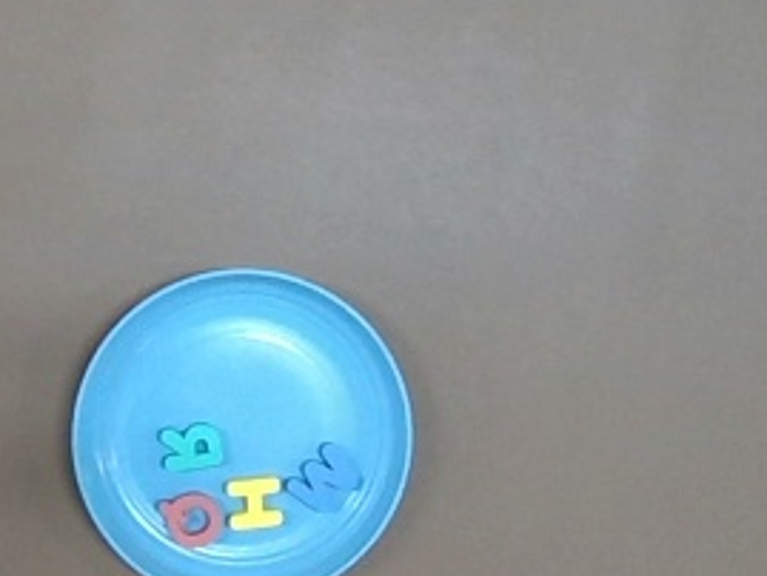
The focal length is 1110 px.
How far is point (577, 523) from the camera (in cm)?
67.8
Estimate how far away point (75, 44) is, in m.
0.654
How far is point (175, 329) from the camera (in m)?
0.652
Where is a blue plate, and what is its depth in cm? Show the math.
Position in the image: (246, 414)
Opposite edges: (75, 437), (412, 437)
Apparent size = 412 − 75 = 337 px
Real size ≈ 19.6 cm
Distance from the camera = focal length × real size / apparent size = 1110 × 19.6 / 337 = 64.6 cm
